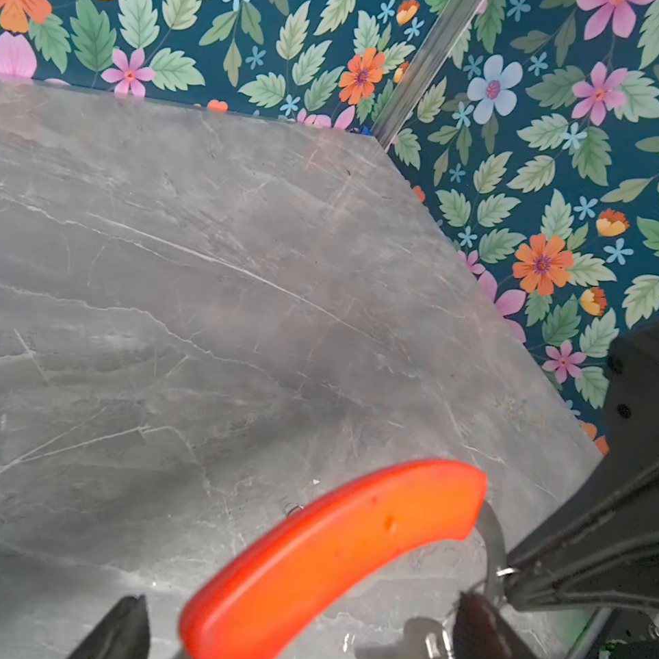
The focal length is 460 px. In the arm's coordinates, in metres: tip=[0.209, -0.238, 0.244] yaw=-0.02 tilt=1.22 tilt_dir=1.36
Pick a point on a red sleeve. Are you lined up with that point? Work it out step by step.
Red sleeve: pixel (330, 569)
Spot straight below the gripper: (301, 624)
Error right in the picture ~ 0.001 m
Error up in the picture ~ 0.007 m
Picture right, in the arm's axes = (cos(yaw), sin(yaw)) = (cos(-0.02), sin(-0.02)) = (1.000, -0.020)
Picture up, in the arm's axes = (-sin(yaw), cos(yaw)) = (0.020, 1.000)
Move = error right * picture right + error up * picture up = 0.001 * (1.000, -0.020) + 0.007 * (0.020, 1.000) = (0.001, 0.007) m
Goal = tip + move = (0.209, -0.238) + (0.001, 0.007) = (0.210, -0.231) m
Distance to move = sqrt(0.001**2 + 0.007**2) = 0.007 m
Lined up (within 0.02 m)? 0.007 < 0.02, so yes
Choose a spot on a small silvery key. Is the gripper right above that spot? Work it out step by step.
Small silvery key: pixel (389, 654)
Spot straight below the gripper: (301, 624)
Error right in the picture ~ 0.192 m
Error up in the picture ~ 0.041 m (measured in the arm's xy plane; from this camera angle, the point appears below the landing spot)
Picture right, in the arm's axes = (cos(yaw), sin(yaw)) = (cos(-0.02), sin(-0.02)) = (1.000, -0.020)
Picture up, in the arm's axes = (-sin(yaw), cos(yaw)) = (0.020, 1.000)
Move = error right * picture right + error up * picture up = 0.192 * (1.000, -0.020) + 0.041 * (0.020, 1.000) = (0.193, 0.037) m
Goal = tip + move = (0.209, -0.238) + (0.193, 0.037) = (0.402, -0.201) m
Distance to move = sqrt(0.193**2 + 0.037**2) = 0.197 m
Lined up (within 0.02 m)? 0.197 >= 0.02, so no
